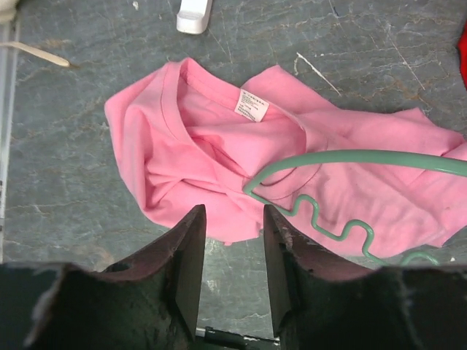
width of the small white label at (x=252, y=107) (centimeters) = 2.9
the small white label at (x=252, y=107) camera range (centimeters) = 28.2
